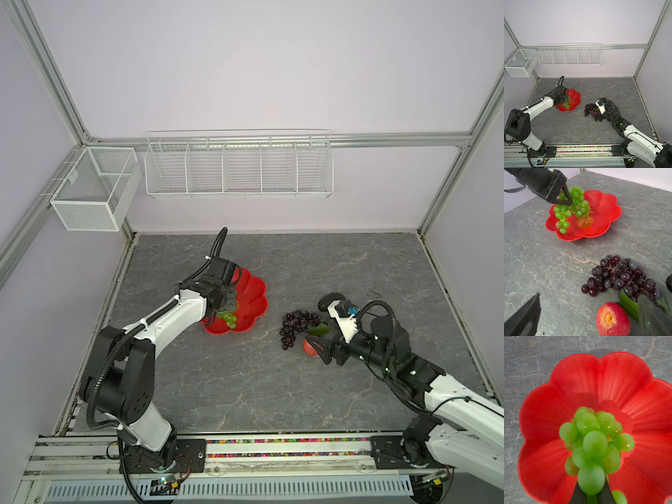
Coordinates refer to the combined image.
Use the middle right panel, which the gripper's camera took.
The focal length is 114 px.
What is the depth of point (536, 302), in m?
0.089
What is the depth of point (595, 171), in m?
0.749
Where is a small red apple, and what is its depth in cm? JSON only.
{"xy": [613, 321], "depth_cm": 17.8}
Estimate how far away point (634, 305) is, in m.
0.189
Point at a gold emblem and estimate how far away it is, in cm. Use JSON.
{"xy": [584, 221], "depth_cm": 42.0}
